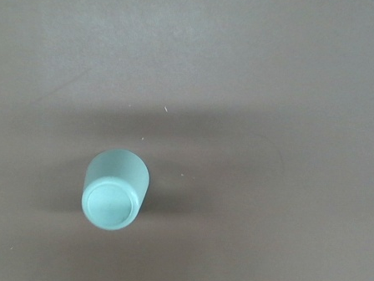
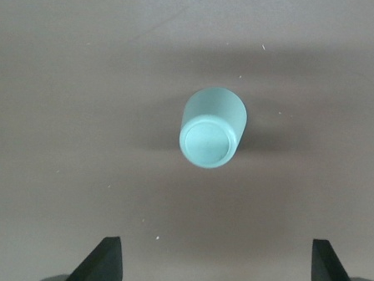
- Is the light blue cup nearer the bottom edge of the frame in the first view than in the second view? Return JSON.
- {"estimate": "yes"}
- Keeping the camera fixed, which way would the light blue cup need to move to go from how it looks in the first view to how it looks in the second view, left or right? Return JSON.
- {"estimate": "right"}
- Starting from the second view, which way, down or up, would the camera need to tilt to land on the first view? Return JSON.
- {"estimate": "up"}
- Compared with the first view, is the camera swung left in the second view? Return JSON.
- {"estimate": "yes"}
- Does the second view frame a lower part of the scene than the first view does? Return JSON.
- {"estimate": "yes"}
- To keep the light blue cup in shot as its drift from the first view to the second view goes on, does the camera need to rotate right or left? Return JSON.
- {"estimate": "right"}
